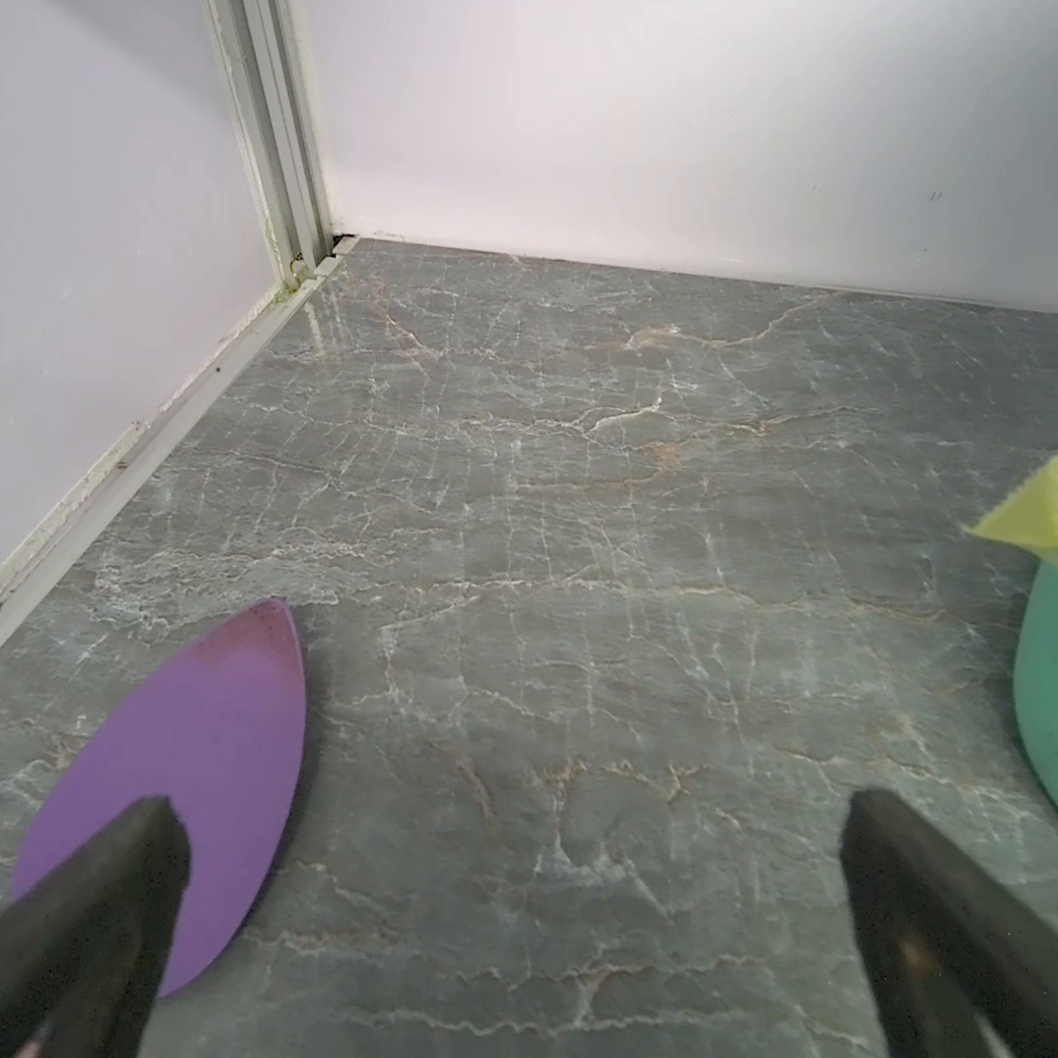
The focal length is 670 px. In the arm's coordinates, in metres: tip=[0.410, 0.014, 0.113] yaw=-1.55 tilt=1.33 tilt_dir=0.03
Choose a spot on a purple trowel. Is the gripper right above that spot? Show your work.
Purple trowel: at (201, 740)
Spot straight below the gripper: (504, 1029)
Offset right in the picture: about -0.090 m
Offset up in the picture: about 0.063 m
Picture right, in the arm's axes = (cos(yaw), sin(yaw)) = (cos(-1.55), sin(-1.55)) = (0.021, -1.000)
Picture up, in the arm's axes = (-sin(yaw), cos(yaw)) = (1.000, 0.021)
Move = offset right * picture right + offset up * picture up = -0.090 * (0.021, -1.000) + 0.063 * (1.000, 0.021) = (0.061, 0.091) m
Goal = tip + move = (0.410, 0.014) + (0.061, 0.091) = (0.471, 0.105) m
Length of the move = sqrt(0.061^2 + 0.091^2) = 0.110 m
Lined up (within 0.02 m)? 0.110 >= 0.02, so no
